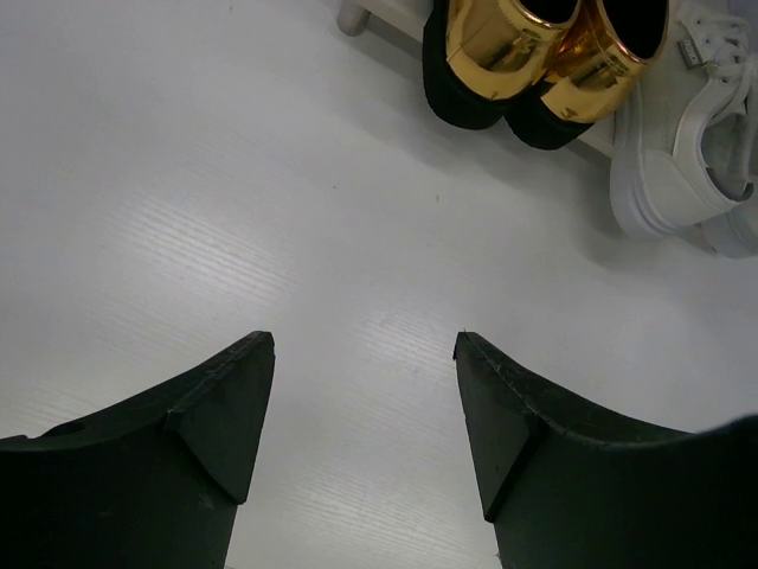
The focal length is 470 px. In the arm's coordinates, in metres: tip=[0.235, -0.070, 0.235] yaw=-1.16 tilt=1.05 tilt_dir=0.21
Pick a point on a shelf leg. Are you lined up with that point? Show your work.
Shelf leg: pixel (351, 23)
Spot straight below the gripper: (283, 346)
Offset right in the image ≈ 0.048 m
Offset up in the image ≈ 0.265 m
Image right, in the arm's axes = (cos(yaw), sin(yaw)) = (cos(-1.16), sin(-1.16)) = (0.399, -0.917)
Image up, in the arm's axes = (-sin(yaw), cos(yaw)) = (0.917, 0.399)
Move = offset right * image right + offset up * image up = 0.048 * (0.399, -0.917) + 0.265 * (0.917, 0.399) = (0.262, 0.062) m
New position = tip + move = (0.235, -0.070) + (0.262, 0.062) = (0.497, -0.008) m
Distance to move = sqrt(0.262^2 + 0.062^2) = 0.269 m
Lined up (within 0.02 m)? 0.269 >= 0.02, so no
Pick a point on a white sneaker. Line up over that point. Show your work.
White sneaker: pixel (688, 119)
Spot straight below the gripper: (283, 346)
Offset right in the image ≈ 0.271 m
Offset up in the image ≈ 0.160 m
Image right, in the arm's axes = (cos(yaw), sin(yaw)) = (cos(-1.16), sin(-1.16)) = (0.399, -0.917)
Image up, in the arm's axes = (-sin(yaw), cos(yaw)) = (0.917, 0.399)
Move = offset right * image right + offset up * image up = 0.271 * (0.399, -0.917) + 0.160 * (0.917, 0.399) = (0.255, -0.185) m
New position = tip + move = (0.235, -0.070) + (0.255, -0.185) = (0.490, -0.255) m
Distance to move = sqrt(0.255^2 + (-0.185)^2) = 0.315 m
Lined up before moving (within 0.02 m)? 0.315 >= 0.02, so no
